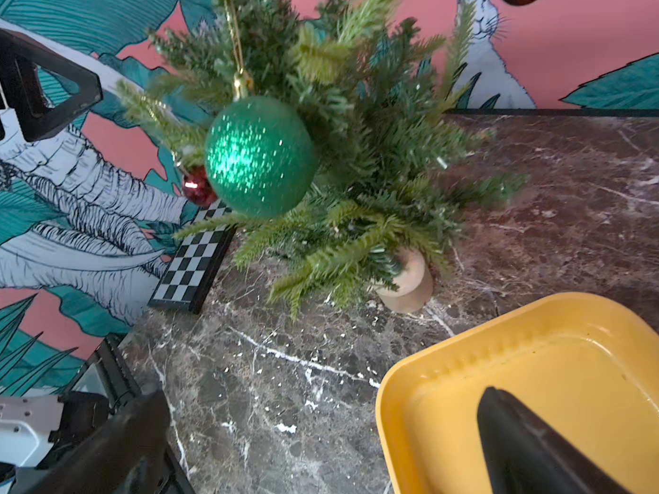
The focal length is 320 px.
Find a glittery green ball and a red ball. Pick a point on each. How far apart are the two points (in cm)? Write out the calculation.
Glittery green ball: pixel (260, 152), depth ~ 14.6 cm
Red ball: pixel (196, 188), depth ~ 21.9 cm
Difference in the image plane ~ 5.7 cm
Depth difference = 21.9 - 14.6 = 7.3 cm
Total distance = sqrt(difference in the image plane**2 + depth difference**2) = sqrt(5.7**2 + 7.3**2) = 9.3 cm
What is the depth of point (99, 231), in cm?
69.1
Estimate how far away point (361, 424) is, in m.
0.384
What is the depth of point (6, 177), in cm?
56.8
